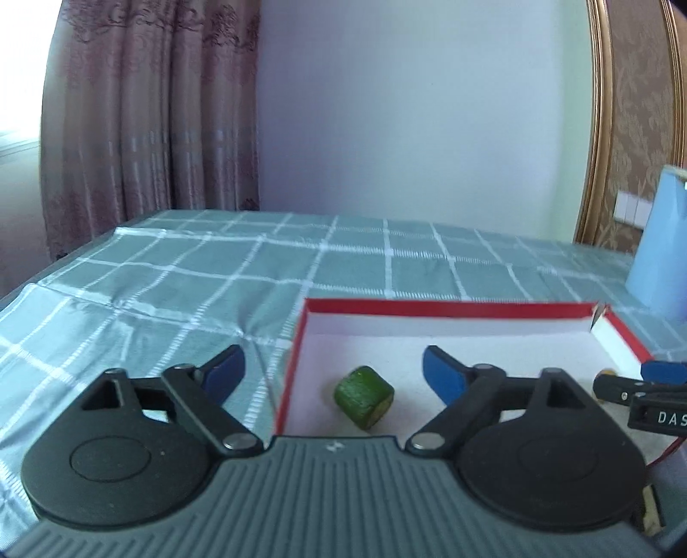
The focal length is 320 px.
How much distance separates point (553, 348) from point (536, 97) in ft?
3.092

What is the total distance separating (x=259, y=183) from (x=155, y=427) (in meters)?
1.306

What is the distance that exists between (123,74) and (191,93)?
249mm

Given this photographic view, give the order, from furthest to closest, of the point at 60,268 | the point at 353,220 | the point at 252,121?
the point at 252,121
the point at 353,220
the point at 60,268

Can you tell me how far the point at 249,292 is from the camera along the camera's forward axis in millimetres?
329

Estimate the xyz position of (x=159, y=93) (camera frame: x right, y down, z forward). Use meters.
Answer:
(-0.502, -0.510, 0.711)

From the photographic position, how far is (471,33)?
0.767m

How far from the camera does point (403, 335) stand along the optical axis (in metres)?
0.267

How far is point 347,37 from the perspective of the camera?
917mm

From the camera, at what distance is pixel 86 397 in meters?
0.067

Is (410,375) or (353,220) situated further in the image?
(353,220)

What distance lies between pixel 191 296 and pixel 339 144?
94.0 centimetres

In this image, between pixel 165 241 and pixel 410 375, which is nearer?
pixel 410 375

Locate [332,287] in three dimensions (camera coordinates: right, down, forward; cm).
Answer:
(-0.2, 1.7, 35.0)

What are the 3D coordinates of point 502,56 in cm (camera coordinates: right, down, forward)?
(55.0, -70.4, 76.3)

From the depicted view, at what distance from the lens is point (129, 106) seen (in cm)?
62.1

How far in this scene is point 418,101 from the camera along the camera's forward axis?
938 millimetres

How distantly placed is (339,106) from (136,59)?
708 mm

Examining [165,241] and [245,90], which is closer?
[165,241]

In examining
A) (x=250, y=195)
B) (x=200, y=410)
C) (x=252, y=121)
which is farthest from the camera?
(x=250, y=195)

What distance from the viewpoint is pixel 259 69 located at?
1.066 metres

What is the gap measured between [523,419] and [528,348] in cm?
23.4

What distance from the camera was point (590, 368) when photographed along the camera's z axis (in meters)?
0.218
